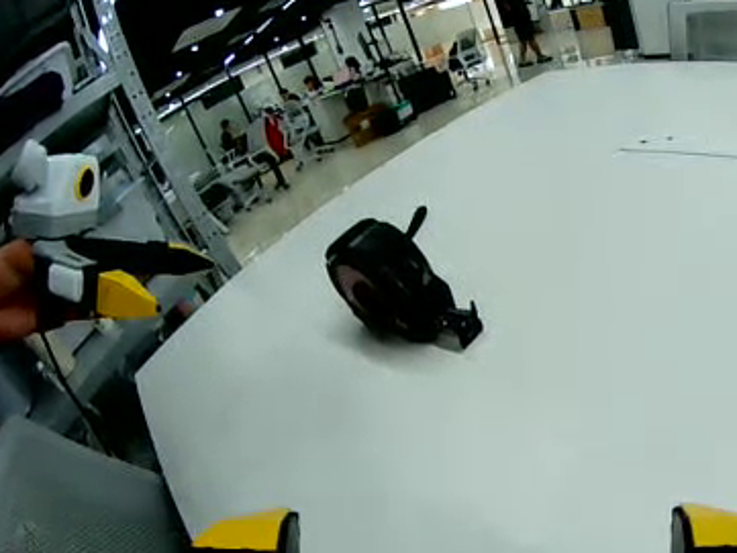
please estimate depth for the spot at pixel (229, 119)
5.813 m
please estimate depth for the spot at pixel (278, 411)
0.332 m
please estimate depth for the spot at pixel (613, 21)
4.563 m
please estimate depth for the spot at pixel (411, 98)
5.007 m
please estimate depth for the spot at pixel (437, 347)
0.304 m
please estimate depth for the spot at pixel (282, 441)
0.301 m
